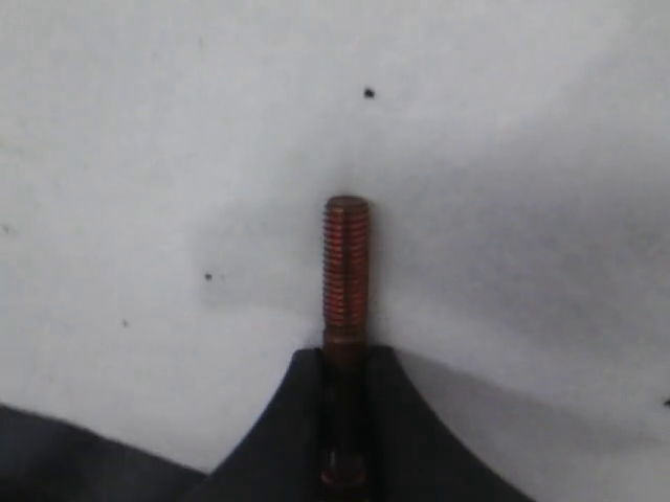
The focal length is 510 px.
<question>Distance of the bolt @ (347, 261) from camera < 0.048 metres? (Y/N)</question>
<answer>N.</answer>
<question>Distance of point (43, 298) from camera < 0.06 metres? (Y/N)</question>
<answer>N.</answer>
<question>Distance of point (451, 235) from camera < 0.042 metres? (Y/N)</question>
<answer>N.</answer>
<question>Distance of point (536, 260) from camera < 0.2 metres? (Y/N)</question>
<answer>Y.</answer>
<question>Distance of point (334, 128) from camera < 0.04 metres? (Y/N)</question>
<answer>N.</answer>
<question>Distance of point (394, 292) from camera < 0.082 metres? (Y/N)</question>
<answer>N.</answer>
